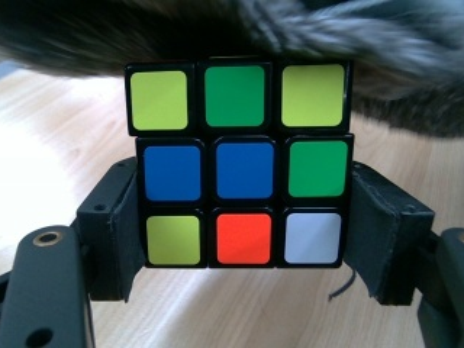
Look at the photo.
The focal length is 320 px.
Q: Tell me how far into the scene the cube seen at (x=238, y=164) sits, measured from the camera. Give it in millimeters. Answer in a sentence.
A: Seen from the camera, the cube seen at (x=238, y=164) lies at a depth of 86 mm.
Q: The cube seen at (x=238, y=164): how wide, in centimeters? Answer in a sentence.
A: The physical width of the cube seen at (x=238, y=164) comes out to 5.7 cm.
